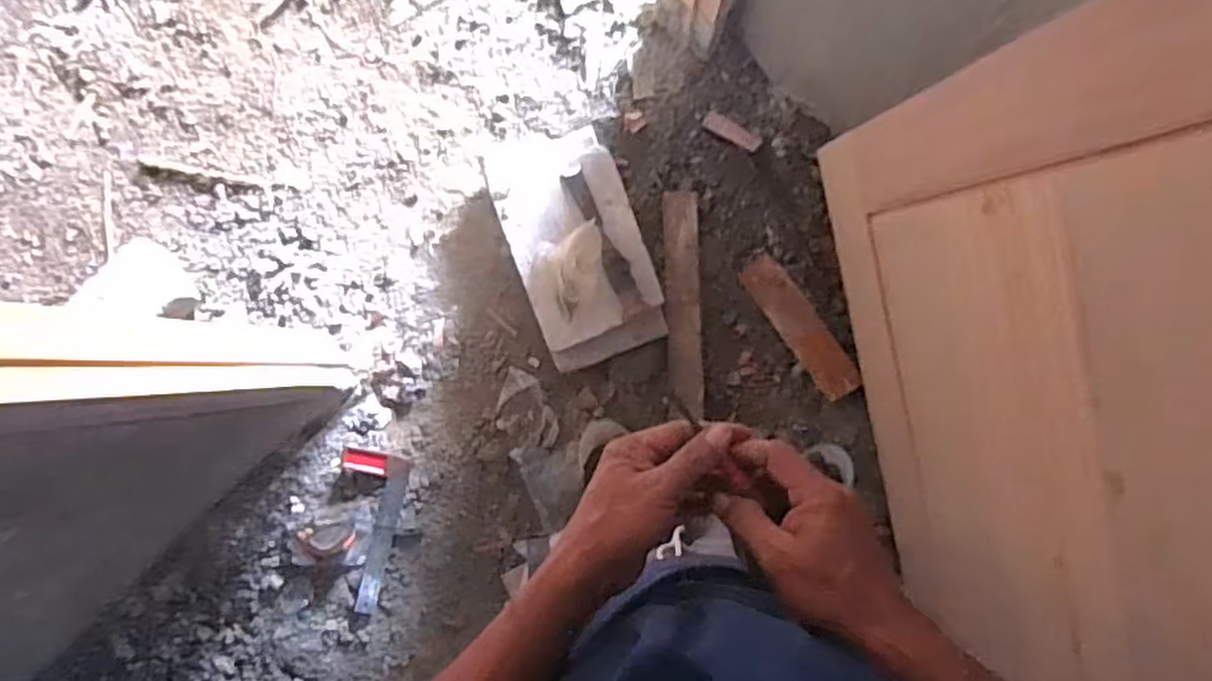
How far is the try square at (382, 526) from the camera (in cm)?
139.3
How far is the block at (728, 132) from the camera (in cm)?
129.4
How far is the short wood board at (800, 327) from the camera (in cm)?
135.3
